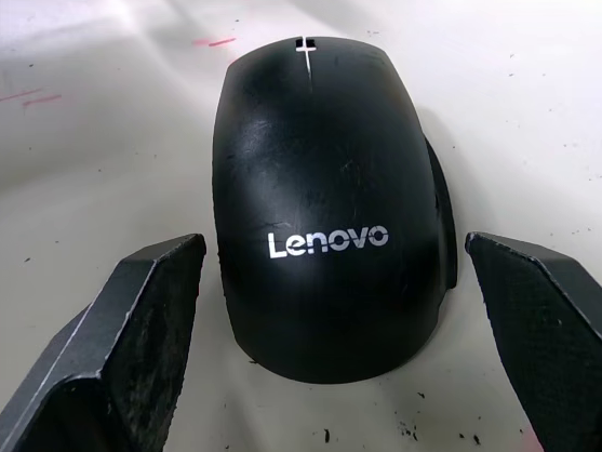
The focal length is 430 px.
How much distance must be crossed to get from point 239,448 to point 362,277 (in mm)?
43

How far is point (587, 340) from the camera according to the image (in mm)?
62

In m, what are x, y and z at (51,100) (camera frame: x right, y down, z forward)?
(-0.105, -0.053, 0.173)

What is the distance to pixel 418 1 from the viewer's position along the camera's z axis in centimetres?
23.0

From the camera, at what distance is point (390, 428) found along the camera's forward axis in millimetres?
88

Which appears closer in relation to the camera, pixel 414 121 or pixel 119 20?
pixel 414 121

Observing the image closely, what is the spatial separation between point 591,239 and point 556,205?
14 mm

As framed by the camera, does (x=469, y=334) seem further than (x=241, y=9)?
No

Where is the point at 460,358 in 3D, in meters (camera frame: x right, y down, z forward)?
(0.037, 0.030, 0.097)

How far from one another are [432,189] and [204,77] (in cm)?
11.8

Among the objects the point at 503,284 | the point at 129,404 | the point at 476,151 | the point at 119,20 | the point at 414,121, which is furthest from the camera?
the point at 119,20

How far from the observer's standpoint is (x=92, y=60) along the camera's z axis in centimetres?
19.4

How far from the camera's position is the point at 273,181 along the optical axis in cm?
10.0

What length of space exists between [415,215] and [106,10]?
0.225 metres

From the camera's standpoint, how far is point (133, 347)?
62mm

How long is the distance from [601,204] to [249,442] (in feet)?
0.396

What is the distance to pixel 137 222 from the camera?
125 mm

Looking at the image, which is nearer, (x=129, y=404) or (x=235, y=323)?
(x=129, y=404)

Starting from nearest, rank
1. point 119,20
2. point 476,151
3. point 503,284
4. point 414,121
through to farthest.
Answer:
1. point 503,284
2. point 414,121
3. point 476,151
4. point 119,20

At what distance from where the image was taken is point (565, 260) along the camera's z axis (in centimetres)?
7.5

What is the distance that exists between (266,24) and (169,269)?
17.6 cm

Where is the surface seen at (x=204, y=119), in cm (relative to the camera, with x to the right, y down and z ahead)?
(-3.6, -4.0, 15.9)

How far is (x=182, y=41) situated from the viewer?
204 millimetres
